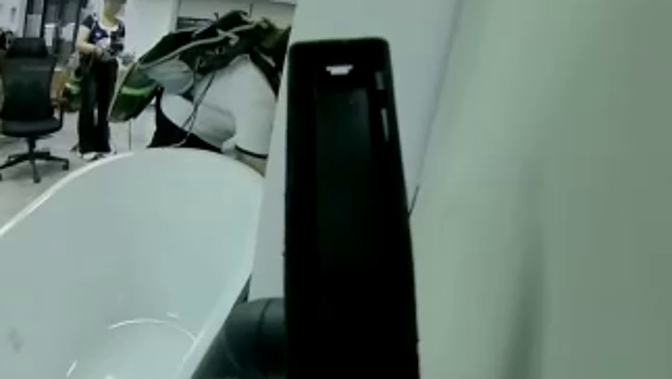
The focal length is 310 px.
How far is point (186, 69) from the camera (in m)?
0.945
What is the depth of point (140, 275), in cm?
91.5
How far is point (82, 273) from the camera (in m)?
0.807
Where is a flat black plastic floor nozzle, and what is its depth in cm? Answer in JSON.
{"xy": [350, 336], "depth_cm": 9.9}
